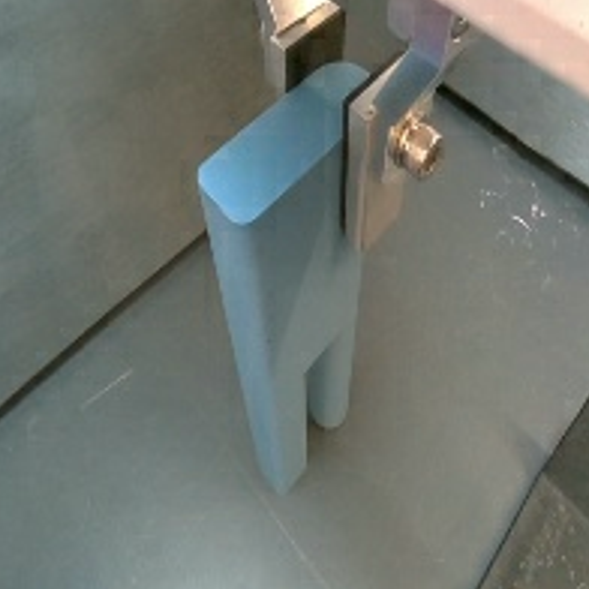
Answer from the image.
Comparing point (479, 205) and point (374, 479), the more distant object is point (479, 205).
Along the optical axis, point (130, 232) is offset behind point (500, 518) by 5.3 cm.
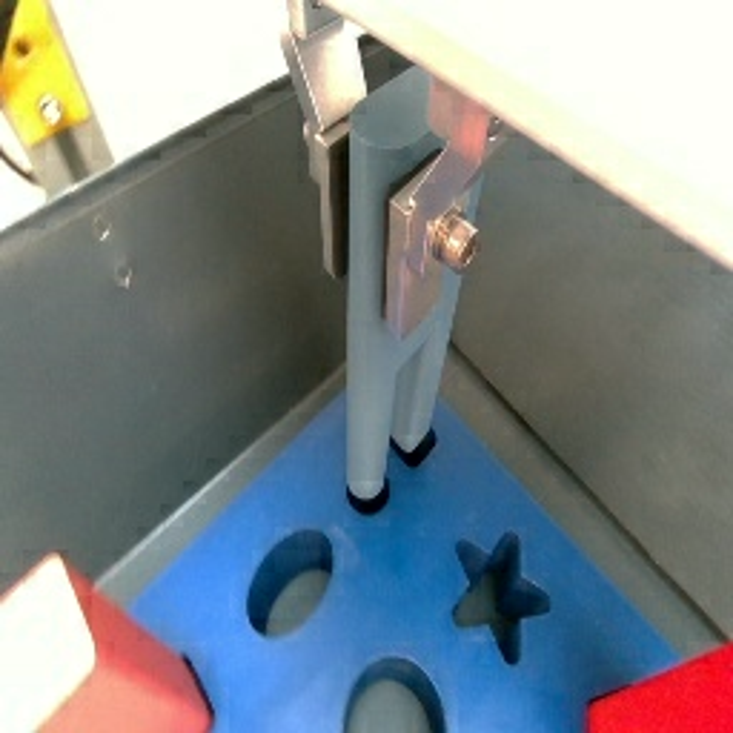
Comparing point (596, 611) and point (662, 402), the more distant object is point (662, 402).
